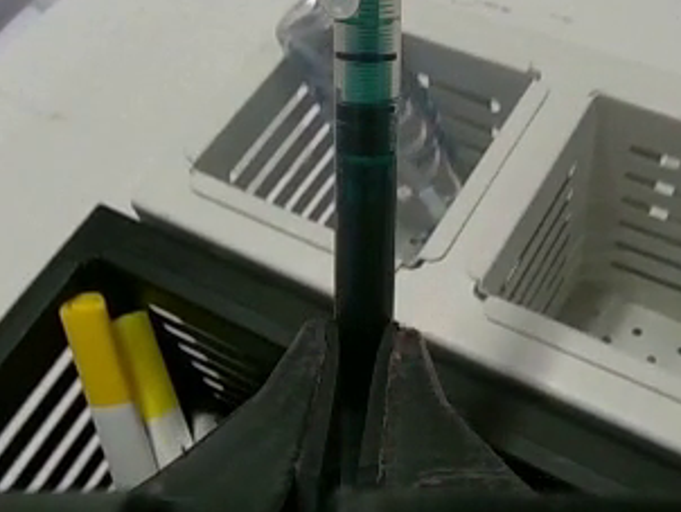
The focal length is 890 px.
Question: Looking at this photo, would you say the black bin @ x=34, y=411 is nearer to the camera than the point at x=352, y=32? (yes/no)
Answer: no

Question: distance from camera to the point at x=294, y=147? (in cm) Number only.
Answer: 29.1

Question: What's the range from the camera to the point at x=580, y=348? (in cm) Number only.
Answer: 20.9

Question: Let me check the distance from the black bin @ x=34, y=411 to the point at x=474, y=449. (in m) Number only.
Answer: 0.190

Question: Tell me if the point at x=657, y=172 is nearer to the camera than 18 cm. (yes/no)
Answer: no

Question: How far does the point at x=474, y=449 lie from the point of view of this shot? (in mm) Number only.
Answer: 91

